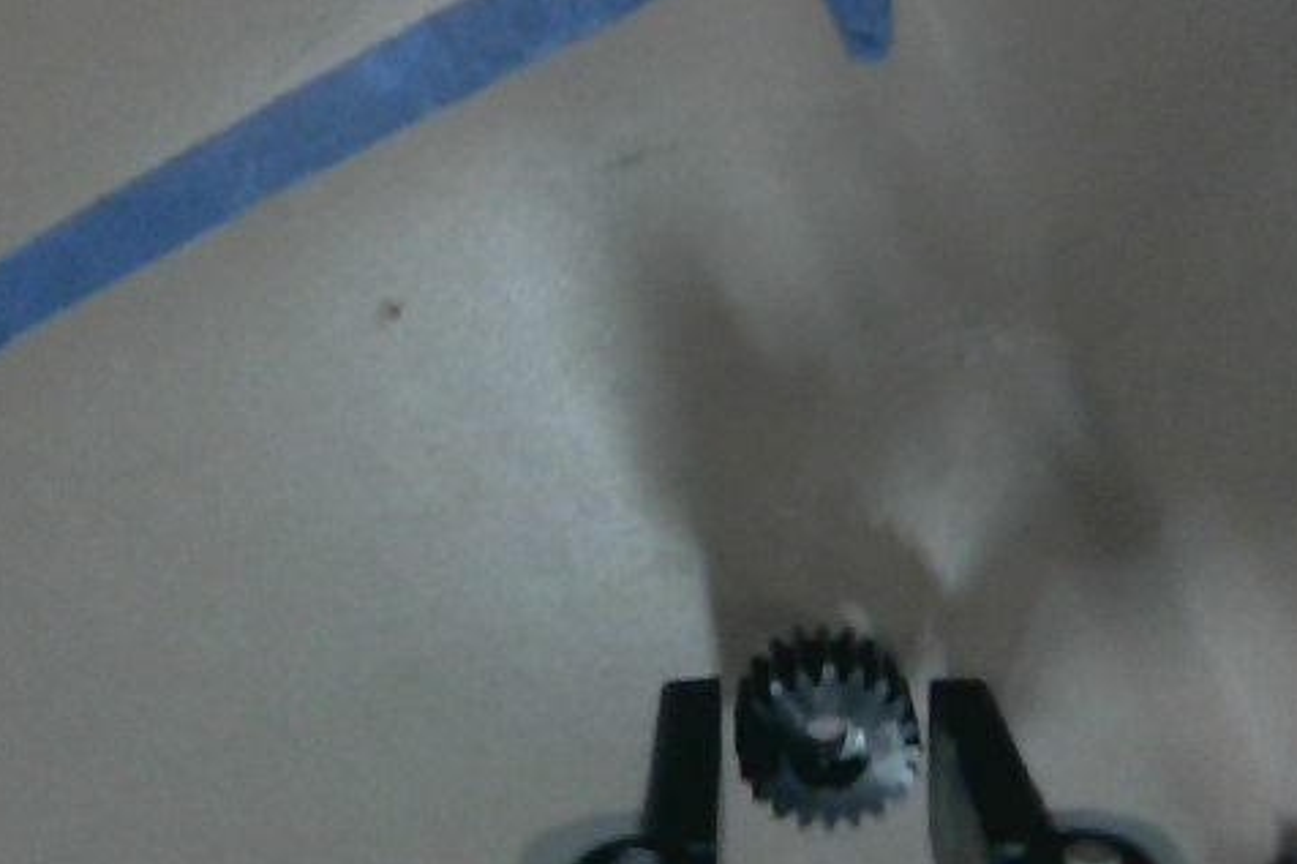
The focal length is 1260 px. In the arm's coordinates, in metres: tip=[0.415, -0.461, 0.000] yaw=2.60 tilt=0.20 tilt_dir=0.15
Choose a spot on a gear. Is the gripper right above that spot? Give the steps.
Gear: at (824, 704)
Spot straight below the gripper: (826, 767)
Error right in the picture: about 0.001 m
Error up in the picture: about 0.012 m
Picture right, in the arm's axes = (cos(yaw), sin(yaw)) = (cos(2.60), sin(2.60)) = (-0.857, 0.516)
Picture up, in the arm's axes = (-sin(yaw), cos(yaw)) = (-0.516, -0.857)
Move = error right * picture right + error up * picture up = 0.001 * (-0.857, 0.516) + 0.012 * (-0.516, -0.857) = (-0.007, -0.010) m
Goal = tip + move = (0.415, -0.461) + (-0.007, -0.010) = (0.408, -0.471) m
Distance to move = sqrt((-0.007)^2 + (-0.010)^2) = 0.012 m
Lined up (within 0.02 m)? 0.012 < 0.02, so yes
